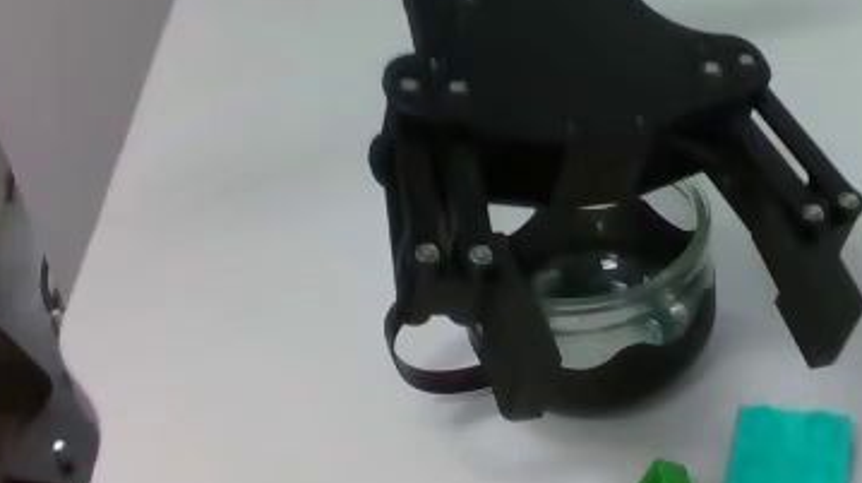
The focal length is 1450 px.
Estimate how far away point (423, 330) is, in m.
0.462
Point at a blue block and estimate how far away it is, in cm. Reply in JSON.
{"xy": [788, 457], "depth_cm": 39.1}
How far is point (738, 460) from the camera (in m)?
0.391
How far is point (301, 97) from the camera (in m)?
0.589
